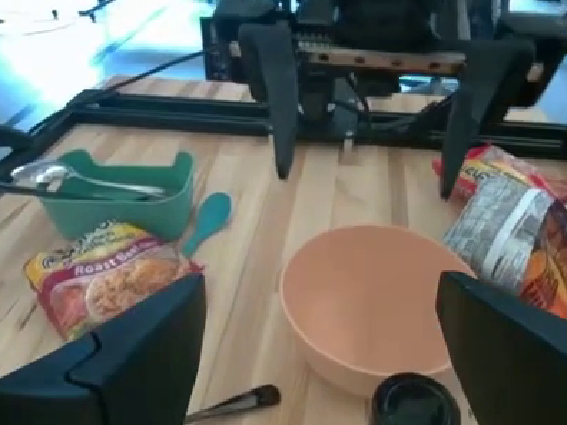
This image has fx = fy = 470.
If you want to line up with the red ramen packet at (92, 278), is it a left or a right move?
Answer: Left.
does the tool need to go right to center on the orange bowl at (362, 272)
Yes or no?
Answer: Yes.
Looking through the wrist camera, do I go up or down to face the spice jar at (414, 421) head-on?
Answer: Down.
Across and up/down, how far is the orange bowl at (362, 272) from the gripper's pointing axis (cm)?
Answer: 5.5 cm to the right and 13.4 cm down.
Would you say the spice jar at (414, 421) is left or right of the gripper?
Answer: Right.
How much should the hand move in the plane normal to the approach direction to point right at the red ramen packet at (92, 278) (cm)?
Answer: 17.1 cm to the left and 12.4 cm down.
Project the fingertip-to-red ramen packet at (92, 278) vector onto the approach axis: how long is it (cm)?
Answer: 24.1 cm.
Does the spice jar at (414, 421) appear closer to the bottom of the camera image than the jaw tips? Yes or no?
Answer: Yes.
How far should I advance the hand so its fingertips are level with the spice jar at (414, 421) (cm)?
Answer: 8.4 cm.
